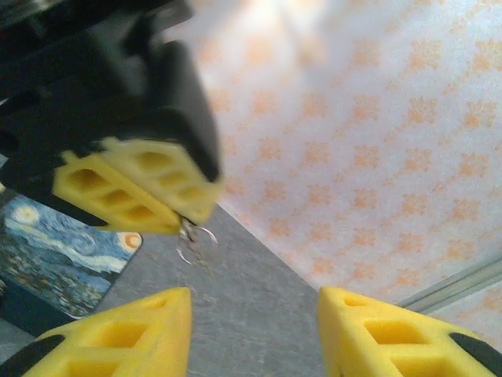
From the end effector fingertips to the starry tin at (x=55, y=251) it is 29.7 cm.
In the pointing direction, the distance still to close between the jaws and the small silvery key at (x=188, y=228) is 3.6 cm.
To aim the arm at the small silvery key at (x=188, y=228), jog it 2.7 cm left and 0.2 cm up.
